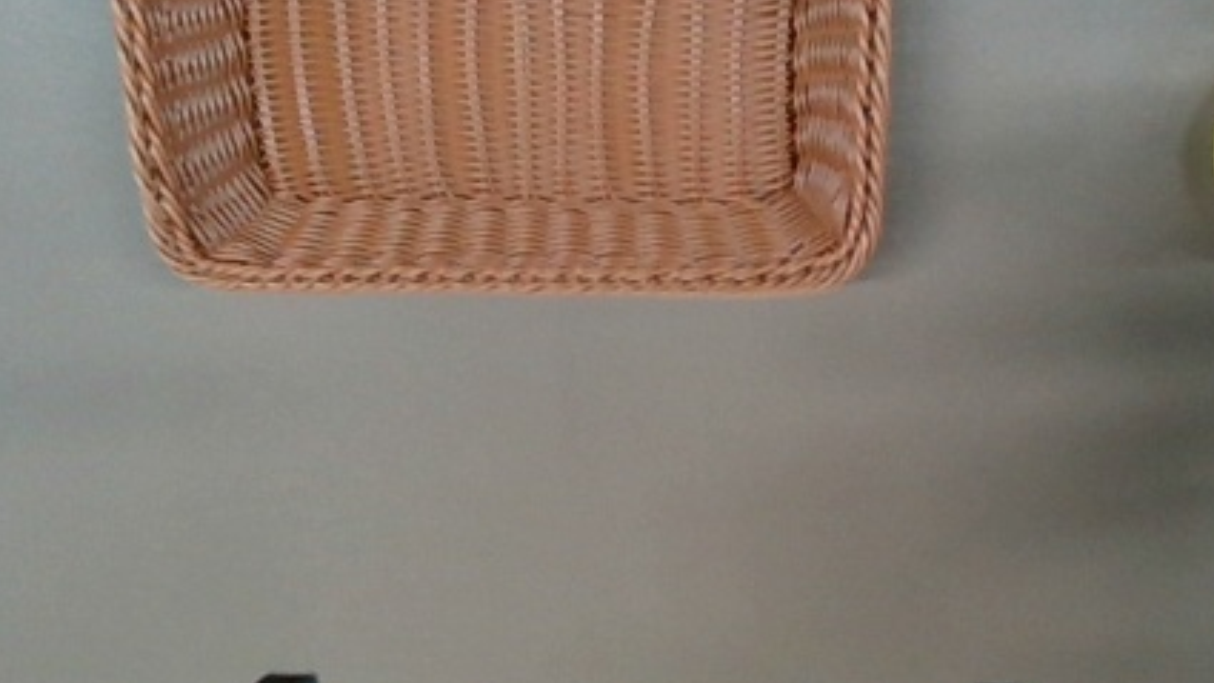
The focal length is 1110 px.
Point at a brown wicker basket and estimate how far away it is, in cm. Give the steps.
Pixel: (495, 7)
Opposite edges: (116, 2), (887, 11)
Apparent span = √((887 − 116)² + (11 − 2)²) = 771 px
Actual span ≈ 34.4 cm
Depth = focal length × actual span / apparent span = 1110 × 34.4 / 771 = 49.5 cm
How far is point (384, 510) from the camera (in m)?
0.62
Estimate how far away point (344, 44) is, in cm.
54.9
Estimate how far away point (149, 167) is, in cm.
50.9
